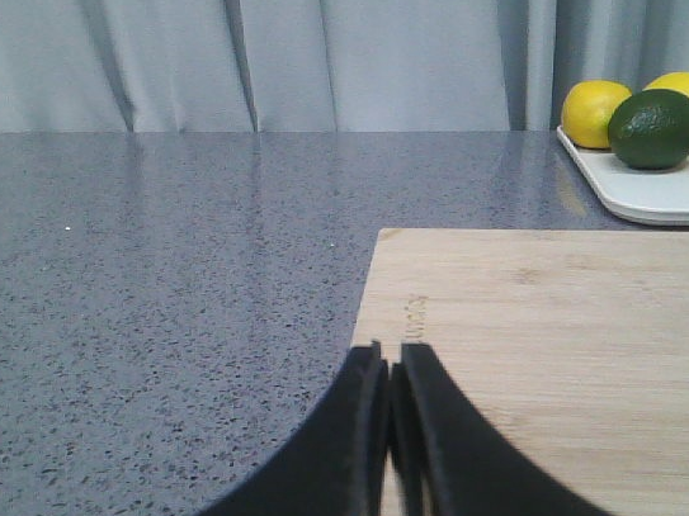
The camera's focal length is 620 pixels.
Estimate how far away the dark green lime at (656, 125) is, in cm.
49.6
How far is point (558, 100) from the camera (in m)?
0.694
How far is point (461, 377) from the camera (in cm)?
24.0
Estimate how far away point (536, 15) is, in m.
0.646
